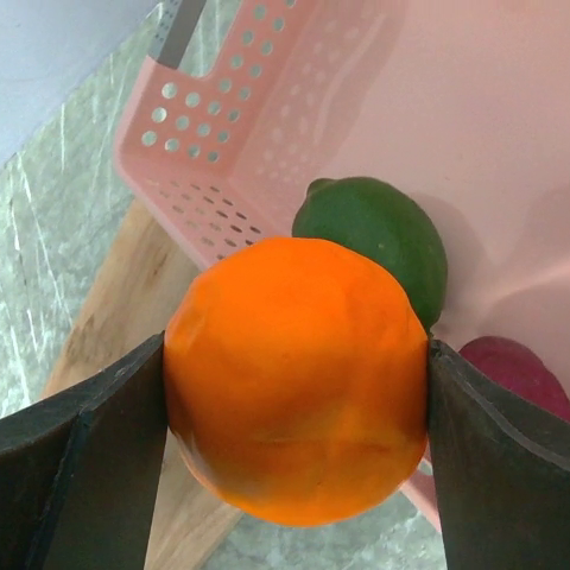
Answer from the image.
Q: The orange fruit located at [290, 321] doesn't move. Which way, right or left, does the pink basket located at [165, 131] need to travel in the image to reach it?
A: right
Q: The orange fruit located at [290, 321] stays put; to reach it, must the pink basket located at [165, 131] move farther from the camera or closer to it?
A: closer
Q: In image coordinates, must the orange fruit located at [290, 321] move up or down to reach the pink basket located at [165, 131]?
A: up
